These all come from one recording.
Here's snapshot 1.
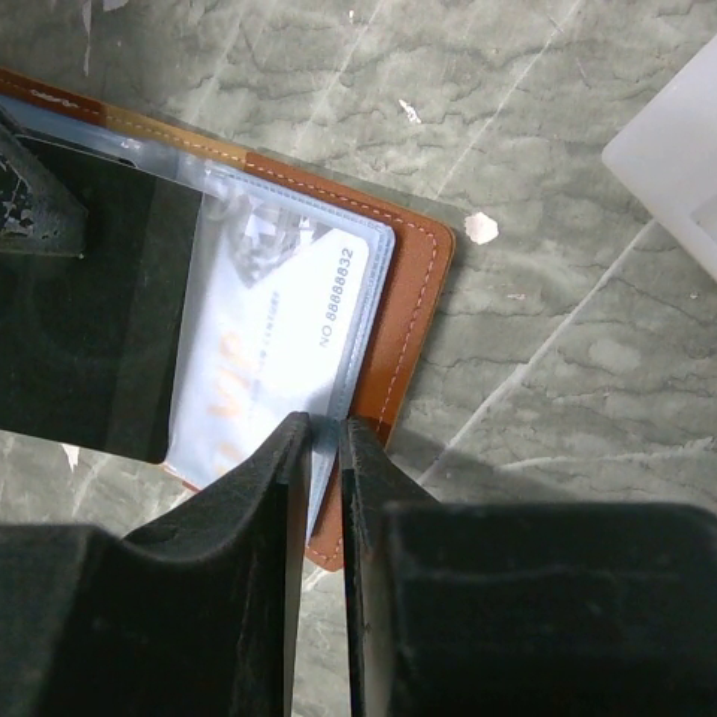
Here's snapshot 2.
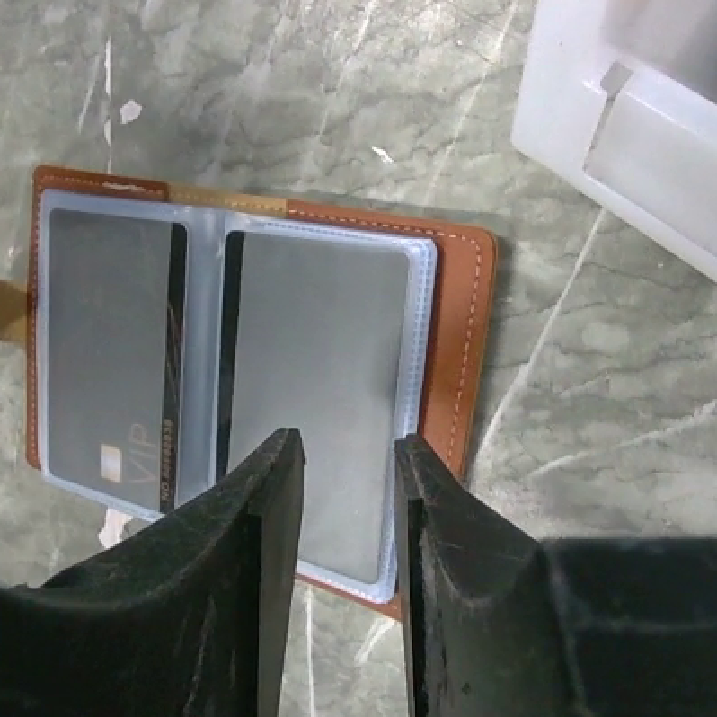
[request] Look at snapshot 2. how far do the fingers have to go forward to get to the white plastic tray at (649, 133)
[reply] Estimated 1.2 cm.
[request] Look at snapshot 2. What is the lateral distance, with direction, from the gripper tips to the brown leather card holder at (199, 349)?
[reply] Probably 4.5 cm to the left.
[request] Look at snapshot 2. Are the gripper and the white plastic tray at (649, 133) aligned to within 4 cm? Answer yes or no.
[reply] no
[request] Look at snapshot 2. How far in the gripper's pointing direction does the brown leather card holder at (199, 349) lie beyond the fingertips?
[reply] Close to 4.5 cm.
